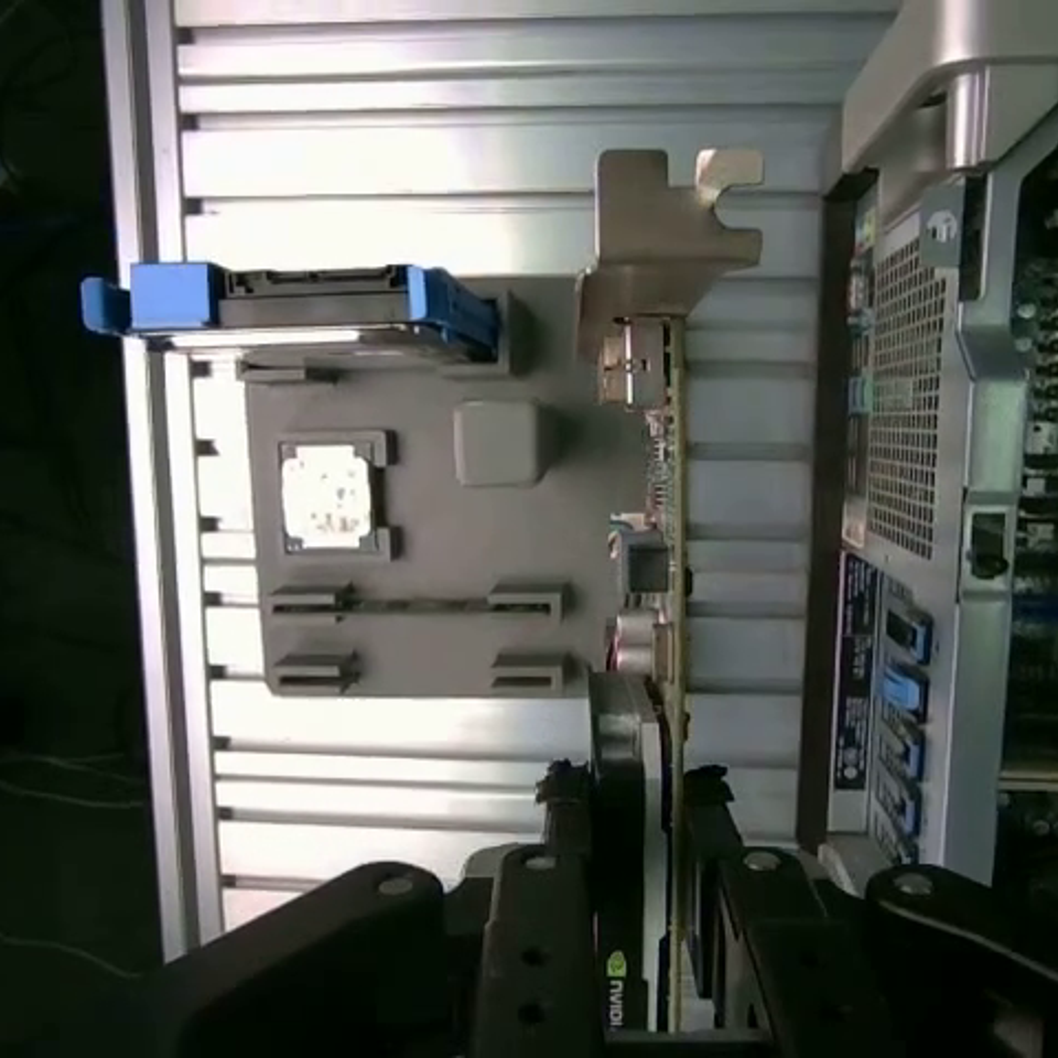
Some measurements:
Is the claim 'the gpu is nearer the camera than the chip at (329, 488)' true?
Yes
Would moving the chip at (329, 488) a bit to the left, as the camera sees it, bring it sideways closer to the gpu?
No
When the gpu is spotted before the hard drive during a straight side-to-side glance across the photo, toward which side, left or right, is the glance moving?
Left
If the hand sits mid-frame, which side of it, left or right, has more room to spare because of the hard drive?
Right
